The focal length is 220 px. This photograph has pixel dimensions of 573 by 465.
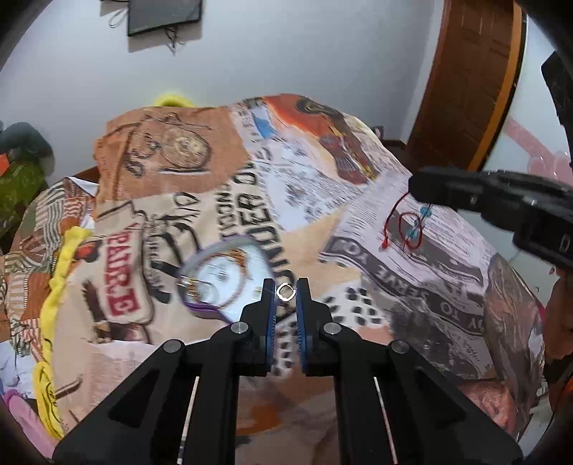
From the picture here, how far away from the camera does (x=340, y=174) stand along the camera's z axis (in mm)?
409

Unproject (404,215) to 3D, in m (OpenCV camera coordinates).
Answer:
(0.172, -0.022, 0.291)

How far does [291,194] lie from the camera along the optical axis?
322mm

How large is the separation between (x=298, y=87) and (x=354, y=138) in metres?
0.98

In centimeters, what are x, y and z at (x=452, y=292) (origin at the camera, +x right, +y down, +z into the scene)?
(18.7, 7.0, 19.0)

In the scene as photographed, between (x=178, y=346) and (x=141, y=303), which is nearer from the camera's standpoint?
(x=178, y=346)

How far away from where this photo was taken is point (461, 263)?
0.23 meters

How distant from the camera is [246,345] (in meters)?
0.07

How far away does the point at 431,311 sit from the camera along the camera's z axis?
0.552 ft

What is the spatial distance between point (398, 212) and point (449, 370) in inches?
8.92

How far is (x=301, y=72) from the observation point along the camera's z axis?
3.758 ft

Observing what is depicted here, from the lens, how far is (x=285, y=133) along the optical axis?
1.790 feet

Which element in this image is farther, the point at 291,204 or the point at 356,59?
the point at 356,59

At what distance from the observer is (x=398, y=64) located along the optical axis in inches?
49.20

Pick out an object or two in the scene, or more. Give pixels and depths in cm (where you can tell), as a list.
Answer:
- purple heart-shaped jewelry box (222, 277): 20.7 cm
- yellow cloth (61, 272)
- wooden door (466, 82)
- small silver ring (285, 290)

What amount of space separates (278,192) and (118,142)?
0.38 metres

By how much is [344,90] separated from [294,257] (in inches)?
61.94

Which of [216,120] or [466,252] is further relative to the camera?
[216,120]
